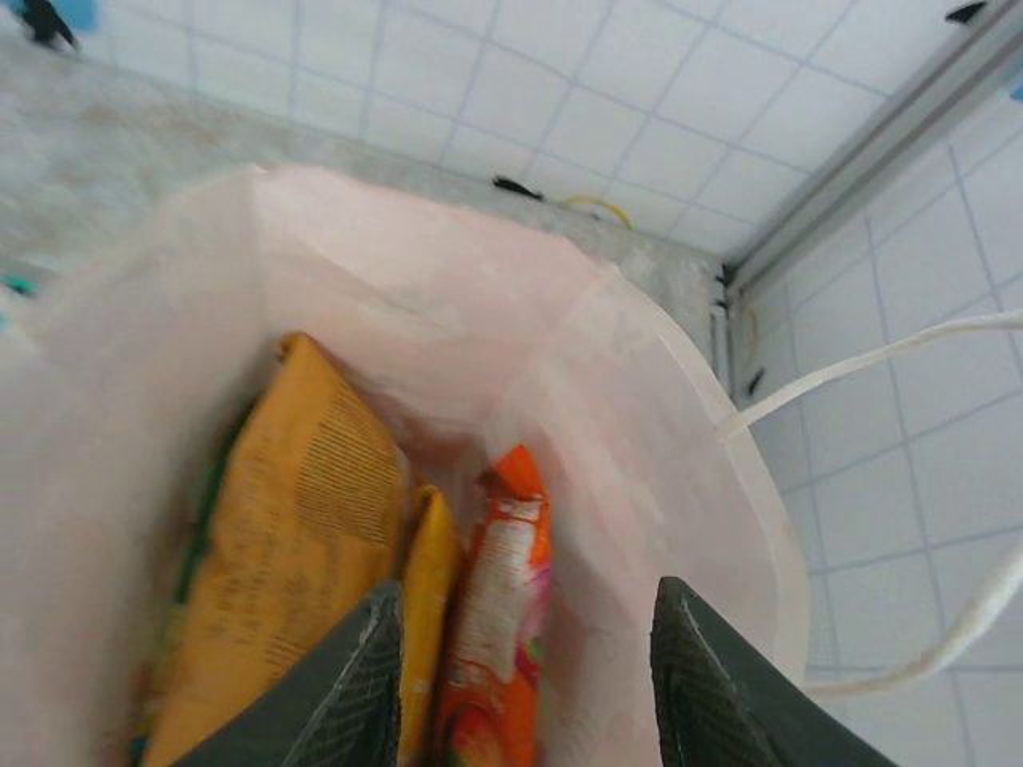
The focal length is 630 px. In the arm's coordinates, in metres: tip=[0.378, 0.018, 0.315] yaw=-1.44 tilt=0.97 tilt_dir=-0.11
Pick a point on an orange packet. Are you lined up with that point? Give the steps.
Orange packet: at (496, 659)
Spot straight below the gripper: (356, 677)
Error right in the picture ≈ 0.043 m
Error up in the picture ≈ 0.003 m
Picture right, in the arm's axes = (cos(yaw), sin(yaw)) = (cos(-1.44), sin(-1.44)) = (0.130, -0.991)
Picture up, in the arm's axes = (-sin(yaw), cos(yaw)) = (0.991, 0.130)
Move = error right · picture right + error up · picture up = 0.043 · (0.130, -0.991) + 0.003 · (0.991, 0.130) = (0.009, -0.042) m
New position = tip + move = (0.378, 0.018) + (0.009, -0.042) = (0.387, -0.024) m
Length of the move = √(0.009² + (-0.042)²) = 0.043 m
Lined up (within 0.02 m)? 0.043 ≥ 0.02, so no
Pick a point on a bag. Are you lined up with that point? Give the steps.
Bag: at (485, 336)
Spot straight below the gripper: (356, 677)
Error right in the picture ≈ 0.019 m
Error up in the picture ≈ 0.116 m
Picture right, in the arm's axes = (cos(yaw), sin(yaw)) = (cos(-1.44), sin(-1.44)) = (0.130, -0.991)
Picture up, in the arm's axes = (-sin(yaw), cos(yaw)) = (0.991, 0.130)
Move = error right · picture right + error up · picture up = 0.019 · (0.130, -0.991) + 0.116 · (0.991, 0.130) = (0.117, -0.004) m
New position = tip + move = (0.378, 0.018) + (0.117, -0.004) = (0.495, 0.014) m
Length of the move = √(0.117² + (-0.004)²) = 0.117 m
Lined up (within 0.02 m)? 0.117 ≥ 0.02, so no
